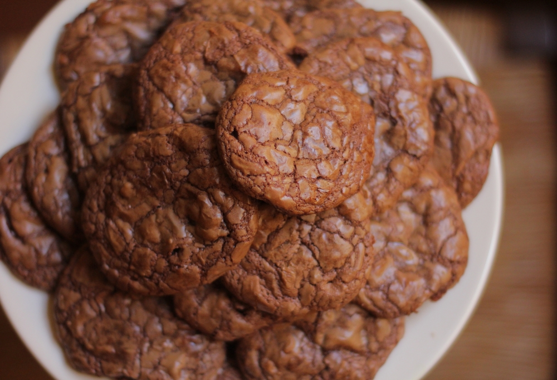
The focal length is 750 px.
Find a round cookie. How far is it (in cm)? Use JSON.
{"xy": [167, 213], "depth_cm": 30.7}
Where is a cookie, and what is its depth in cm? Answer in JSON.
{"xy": [390, 111], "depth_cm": 33.8}
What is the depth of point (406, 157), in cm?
33.7
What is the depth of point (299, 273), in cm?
31.7
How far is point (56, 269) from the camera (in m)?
0.36
